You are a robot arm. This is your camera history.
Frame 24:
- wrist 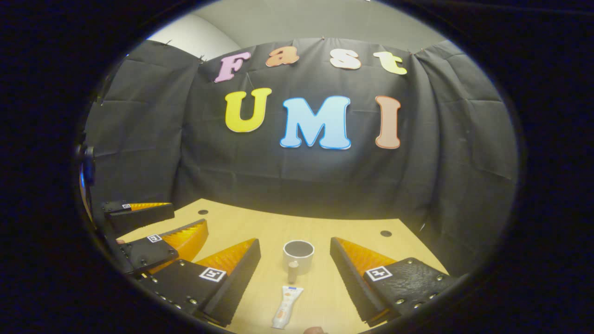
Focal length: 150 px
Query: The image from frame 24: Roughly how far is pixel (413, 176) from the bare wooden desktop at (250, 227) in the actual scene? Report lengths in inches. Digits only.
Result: 33.5
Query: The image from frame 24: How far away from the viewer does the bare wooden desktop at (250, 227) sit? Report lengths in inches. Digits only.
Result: 21.3
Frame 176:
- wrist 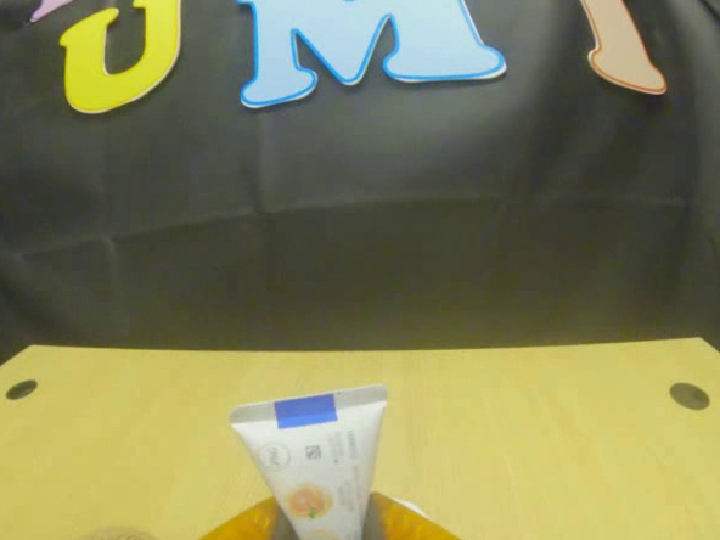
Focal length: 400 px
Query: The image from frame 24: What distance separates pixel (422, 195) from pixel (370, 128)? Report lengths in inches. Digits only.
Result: 21.0
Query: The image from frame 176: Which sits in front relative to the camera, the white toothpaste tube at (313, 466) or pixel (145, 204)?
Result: white toothpaste tube at (313, 466)
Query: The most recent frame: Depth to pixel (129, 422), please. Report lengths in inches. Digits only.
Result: 12.1
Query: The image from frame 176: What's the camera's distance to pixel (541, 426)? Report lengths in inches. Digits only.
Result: 11.1
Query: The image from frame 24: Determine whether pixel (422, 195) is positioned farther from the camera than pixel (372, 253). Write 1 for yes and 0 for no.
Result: 1
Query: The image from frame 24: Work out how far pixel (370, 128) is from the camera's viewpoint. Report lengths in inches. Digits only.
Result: 26.5
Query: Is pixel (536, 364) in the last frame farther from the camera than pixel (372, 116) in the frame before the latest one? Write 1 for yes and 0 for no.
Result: 0
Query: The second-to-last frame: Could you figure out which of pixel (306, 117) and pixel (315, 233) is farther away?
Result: pixel (306, 117)
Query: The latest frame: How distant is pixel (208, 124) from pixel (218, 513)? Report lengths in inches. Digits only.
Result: 22.4
